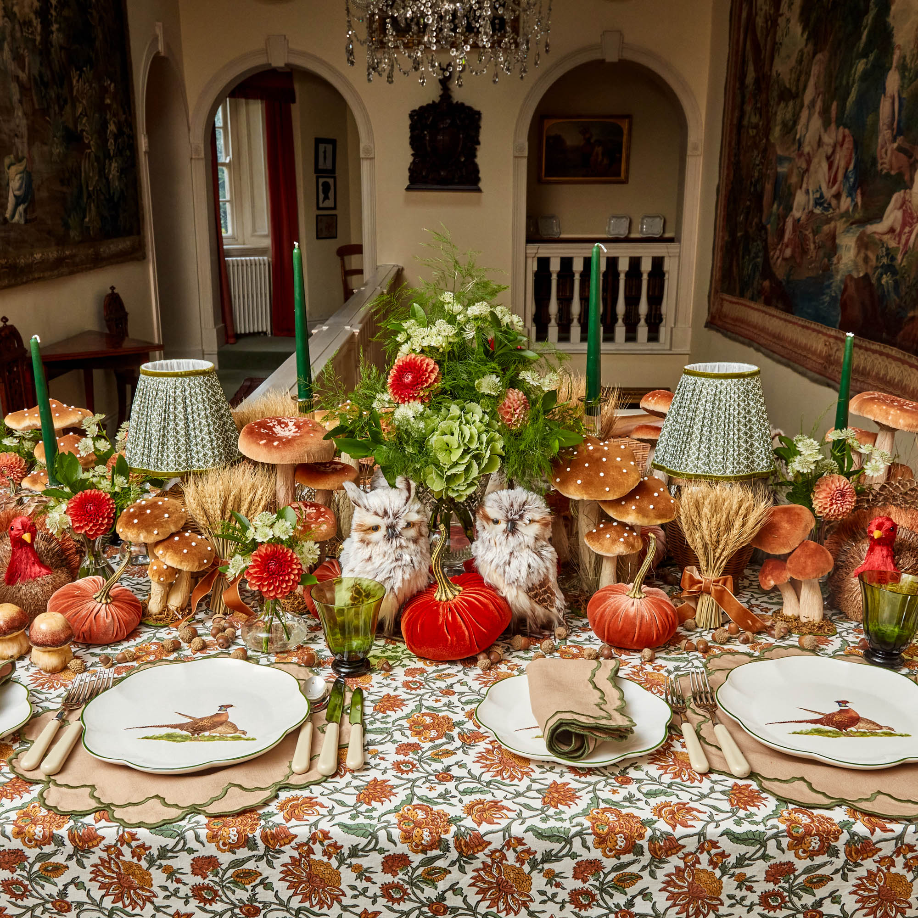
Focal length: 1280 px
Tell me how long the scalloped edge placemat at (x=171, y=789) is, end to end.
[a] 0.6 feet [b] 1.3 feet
[b] 1.3 feet
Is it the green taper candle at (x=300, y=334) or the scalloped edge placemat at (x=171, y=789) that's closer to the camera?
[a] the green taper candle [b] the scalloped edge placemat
[b] the scalloped edge placemat
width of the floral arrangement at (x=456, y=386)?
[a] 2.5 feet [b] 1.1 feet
[b] 1.1 feet
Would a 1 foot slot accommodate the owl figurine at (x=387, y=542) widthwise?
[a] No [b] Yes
[b] Yes
